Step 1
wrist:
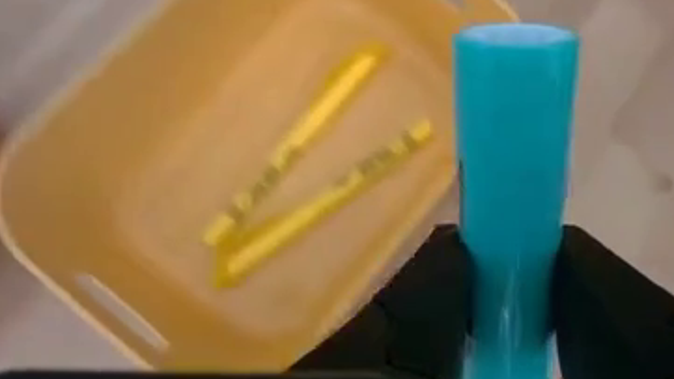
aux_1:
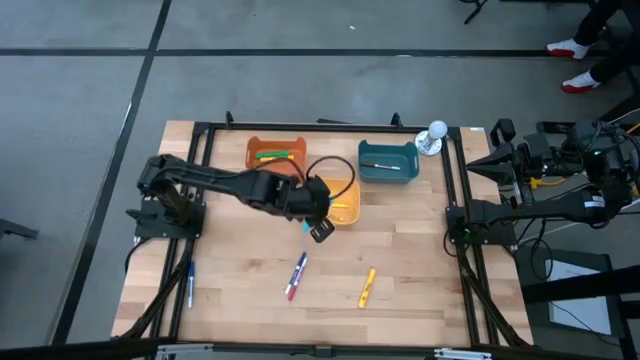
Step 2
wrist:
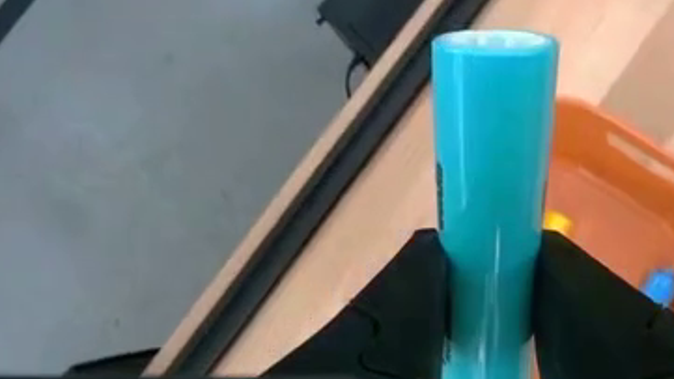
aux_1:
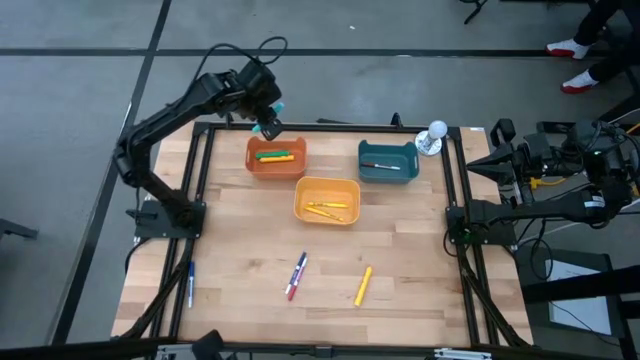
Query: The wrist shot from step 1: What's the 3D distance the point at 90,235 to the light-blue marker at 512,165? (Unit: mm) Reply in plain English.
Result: The light-blue marker at 512,165 lies at a distance from the point at 90,235 of about 259 mm.
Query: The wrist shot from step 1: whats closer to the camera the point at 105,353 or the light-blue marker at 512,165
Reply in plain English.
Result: Of the point at 105,353 and the light-blue marker at 512,165, nearest the camera position is the light-blue marker at 512,165.
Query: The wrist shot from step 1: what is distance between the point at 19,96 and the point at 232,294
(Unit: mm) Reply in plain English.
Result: The segment joining the point at 19,96 and the point at 232,294 has a length of 154 mm.
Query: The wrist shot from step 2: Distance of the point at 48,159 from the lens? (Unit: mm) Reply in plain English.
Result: In camera coordinates, the point at 48,159 has a depth of 1377 mm.
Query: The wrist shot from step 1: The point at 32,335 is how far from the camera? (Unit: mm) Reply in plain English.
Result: The point at 32,335 appears at a camera distance of 320 mm.
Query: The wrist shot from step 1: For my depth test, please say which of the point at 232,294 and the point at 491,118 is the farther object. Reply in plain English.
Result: Between the point at 232,294 and the point at 491,118, the more distant from the lens is the point at 232,294.
